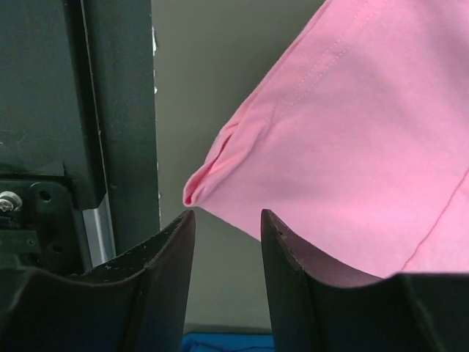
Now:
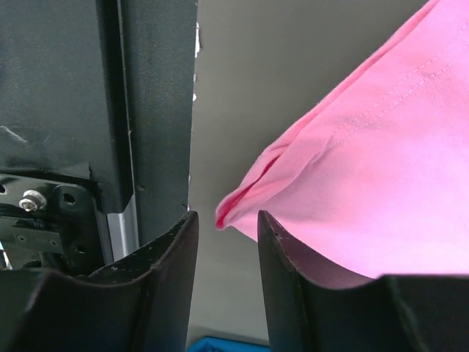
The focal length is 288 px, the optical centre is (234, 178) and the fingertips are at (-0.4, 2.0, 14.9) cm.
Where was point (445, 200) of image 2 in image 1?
[374, 160]
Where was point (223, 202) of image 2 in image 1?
[190, 181]
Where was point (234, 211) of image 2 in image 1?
[200, 187]
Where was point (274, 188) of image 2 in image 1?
[232, 163]
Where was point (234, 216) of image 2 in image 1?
[200, 192]
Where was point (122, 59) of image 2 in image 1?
[89, 66]
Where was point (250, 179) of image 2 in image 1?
[211, 156]
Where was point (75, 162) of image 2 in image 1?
[50, 161]
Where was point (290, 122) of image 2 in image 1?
[238, 104]
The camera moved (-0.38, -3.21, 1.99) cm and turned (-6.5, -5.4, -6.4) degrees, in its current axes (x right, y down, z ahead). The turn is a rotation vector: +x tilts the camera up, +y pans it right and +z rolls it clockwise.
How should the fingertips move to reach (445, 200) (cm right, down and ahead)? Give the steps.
In image 1: (374, 160)
Lens distortion: small
Corrected for the turn = (374, 160) rotated by (6.5, 5.4, 6.4) degrees = (414, 143)
Parallax in y = 143 - 200 = -57 px
Pixels from centre = 143 - 178 = -35 px
Depth = (focal length * move down - pixels from centre * move ahead) / parallax = (288 * (-3.21) - (-35) * 1.99) / (-57) = (-924.48 - (-69.65)) / (-57) = -854.83 / (-57) = 15.0 cm
Right of the camera = (x - centre x) * depth / focal length = (445 - 234) * 15.0 / 288 = 11.0 cm
Down from the camera = (y - centre y) * depth / focal length = (200 - 178) * 15.0 / 288 = 1.1 cm
Offset = (right, down, depth) - fingertips = (11.0, 1.1, 15.0) - (-0.4, 2.0, 14.9) = (11.4, -0.9, 0.1) cm
Between the fingers? no
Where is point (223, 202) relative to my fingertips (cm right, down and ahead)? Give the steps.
In image 1: (190, 181)
Lens distortion: small
Corrected for the turn = (190, 181) rotated by (6.5, 5.4, 6.4) degrees = (219, 145)
Parallax in y = 145 - 202 = -57 px
Pixels from centre = 145 - 178 = -33 px
Depth = (focal length * move down - pixels from centre * move ahead) / parallax = (288 * (-3.21) - (-33) * 1.99) / (-57) = (-924.48 - (-65.67)) / (-57) = -858.81 / (-57) = 15.1 cm
Right of the camera = (x - centre x) * depth / focal length = (223 - 234) * 15.1 / 288 = -0.6 cm
Down from the camera = (y - centre y) * depth / focal length = (202 - 178) * 15.1 / 288 = 1.3 cm
Offset = (right, down, depth) - fingertips = (-0.6, 1.3, 15.1) - (-0.4, 2.0, 14.9) = (-0.2, -0.7, 0.2) cm
Between the fingers? maybe
